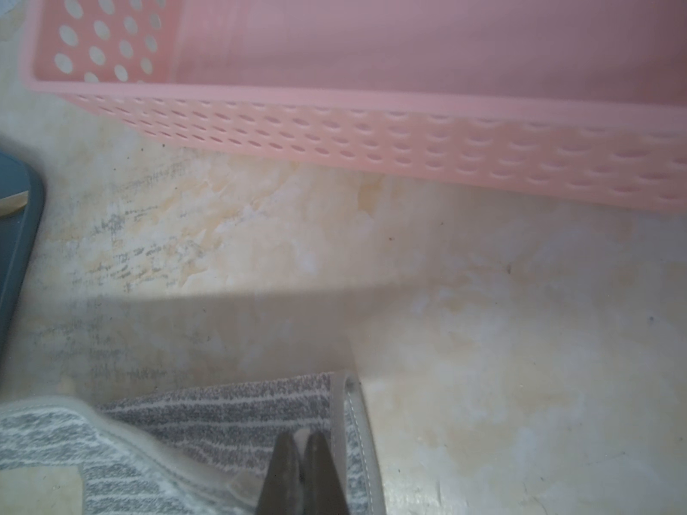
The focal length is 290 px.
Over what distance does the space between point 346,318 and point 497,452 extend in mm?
98

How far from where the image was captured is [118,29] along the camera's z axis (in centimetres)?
18.0

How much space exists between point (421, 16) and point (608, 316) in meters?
0.174

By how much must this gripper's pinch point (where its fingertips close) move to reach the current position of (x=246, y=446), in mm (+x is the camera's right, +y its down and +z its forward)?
(-40, 37, 47)

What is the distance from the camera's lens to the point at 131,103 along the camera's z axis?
14.1 cm

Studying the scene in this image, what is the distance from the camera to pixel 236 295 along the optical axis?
0.634 feet

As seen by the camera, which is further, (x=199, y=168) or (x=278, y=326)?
(x=199, y=168)

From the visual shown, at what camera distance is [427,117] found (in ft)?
0.321

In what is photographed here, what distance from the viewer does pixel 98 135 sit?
9.24 inches

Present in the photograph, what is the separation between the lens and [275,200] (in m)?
0.190

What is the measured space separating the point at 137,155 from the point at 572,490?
0.339 meters

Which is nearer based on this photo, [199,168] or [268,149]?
[268,149]

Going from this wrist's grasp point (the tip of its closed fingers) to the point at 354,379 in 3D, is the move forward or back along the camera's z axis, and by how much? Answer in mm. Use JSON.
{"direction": "forward", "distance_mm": 77}

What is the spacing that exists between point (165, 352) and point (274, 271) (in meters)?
0.109

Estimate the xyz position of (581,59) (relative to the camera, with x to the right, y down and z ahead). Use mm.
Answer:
(112, -88, 155)

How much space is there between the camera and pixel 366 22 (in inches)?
7.11

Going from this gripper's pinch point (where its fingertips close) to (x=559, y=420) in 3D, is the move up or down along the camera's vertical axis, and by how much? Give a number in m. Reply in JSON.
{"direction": "down", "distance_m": 0.020}

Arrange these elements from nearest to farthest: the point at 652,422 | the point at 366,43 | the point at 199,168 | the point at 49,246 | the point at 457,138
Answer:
the point at 457,138 → the point at 652,422 → the point at 366,43 → the point at 199,168 → the point at 49,246

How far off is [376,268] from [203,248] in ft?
0.412

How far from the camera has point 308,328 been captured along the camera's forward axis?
7.07 inches

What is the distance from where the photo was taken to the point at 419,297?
16.6cm

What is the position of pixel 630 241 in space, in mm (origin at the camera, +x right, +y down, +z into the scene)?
(129, -6, 147)

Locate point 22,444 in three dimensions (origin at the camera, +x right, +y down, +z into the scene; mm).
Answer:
(-202, 109, 156)

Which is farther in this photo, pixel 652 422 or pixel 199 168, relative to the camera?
pixel 199 168

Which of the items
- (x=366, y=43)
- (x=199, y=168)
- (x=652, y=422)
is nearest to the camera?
(x=652, y=422)

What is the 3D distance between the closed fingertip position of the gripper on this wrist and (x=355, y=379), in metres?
0.080

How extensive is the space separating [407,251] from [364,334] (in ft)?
0.167
